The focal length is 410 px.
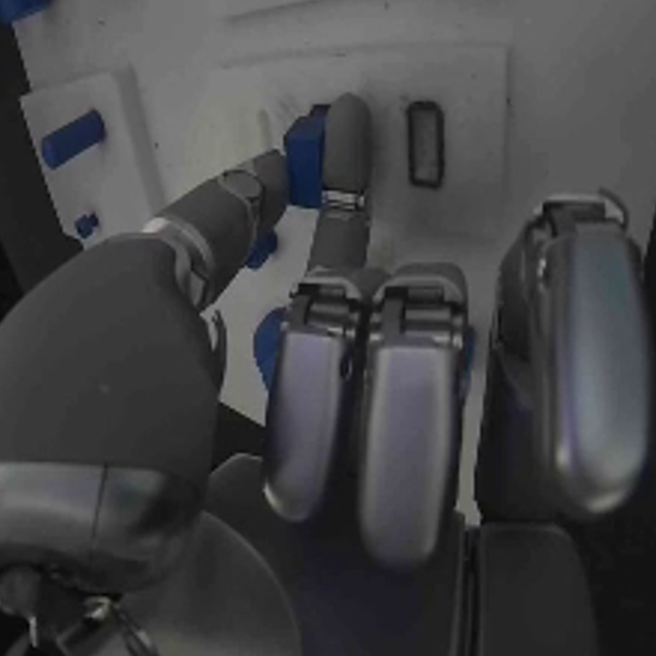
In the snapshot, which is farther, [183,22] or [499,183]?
[183,22]

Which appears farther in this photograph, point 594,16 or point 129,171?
point 129,171

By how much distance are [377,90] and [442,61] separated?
0.96 inches

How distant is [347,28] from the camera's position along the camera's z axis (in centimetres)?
12.5

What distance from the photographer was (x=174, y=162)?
206mm

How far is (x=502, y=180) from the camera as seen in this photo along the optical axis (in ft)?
0.399

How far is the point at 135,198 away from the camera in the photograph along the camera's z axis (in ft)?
0.723

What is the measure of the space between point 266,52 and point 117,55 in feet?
0.346

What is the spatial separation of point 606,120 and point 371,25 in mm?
80

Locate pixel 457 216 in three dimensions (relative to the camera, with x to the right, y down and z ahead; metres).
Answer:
(0.045, -0.029, 0.136)

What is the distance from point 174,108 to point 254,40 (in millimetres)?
65

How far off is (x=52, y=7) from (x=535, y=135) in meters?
0.277

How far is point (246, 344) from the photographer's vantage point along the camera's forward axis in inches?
10.29

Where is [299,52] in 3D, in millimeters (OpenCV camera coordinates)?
(-8, -80, 134)

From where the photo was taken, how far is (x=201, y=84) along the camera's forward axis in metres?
0.169

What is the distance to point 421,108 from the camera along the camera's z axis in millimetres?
121

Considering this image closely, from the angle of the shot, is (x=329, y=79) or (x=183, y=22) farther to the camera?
(x=183, y=22)

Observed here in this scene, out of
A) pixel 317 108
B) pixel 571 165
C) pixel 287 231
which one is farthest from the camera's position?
pixel 287 231

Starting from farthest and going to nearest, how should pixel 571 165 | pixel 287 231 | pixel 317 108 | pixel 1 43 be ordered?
pixel 1 43
pixel 287 231
pixel 317 108
pixel 571 165

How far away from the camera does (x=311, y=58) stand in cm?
12.9

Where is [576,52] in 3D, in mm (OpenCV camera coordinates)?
(75, -59, 97)

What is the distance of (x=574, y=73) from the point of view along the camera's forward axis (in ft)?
0.329
